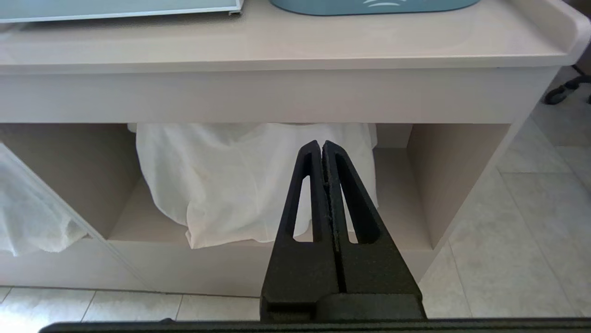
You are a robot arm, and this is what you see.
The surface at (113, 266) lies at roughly 88.5 cm from the camera.
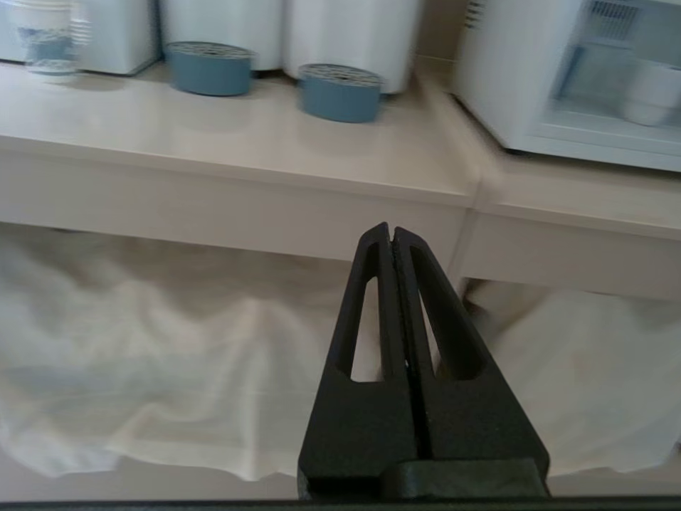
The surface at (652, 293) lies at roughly 56.0 cm from the camera.
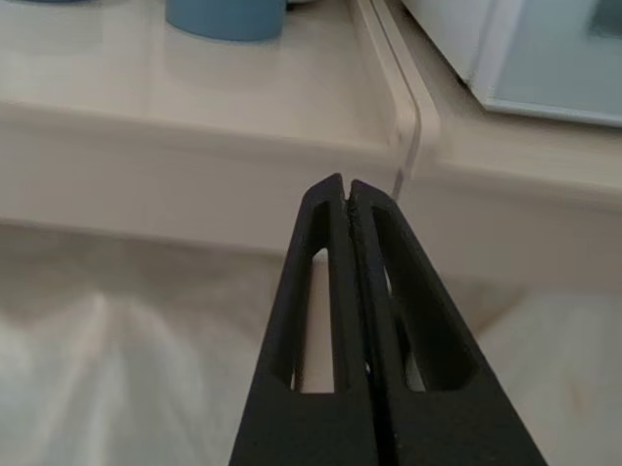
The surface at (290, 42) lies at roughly 62.3 cm from the camera.
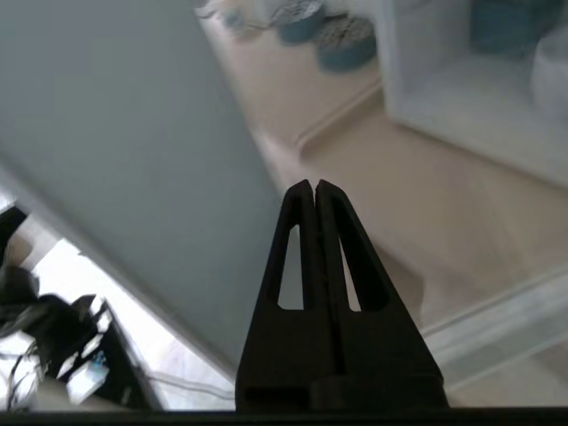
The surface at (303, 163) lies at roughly 59.6 cm from the camera.
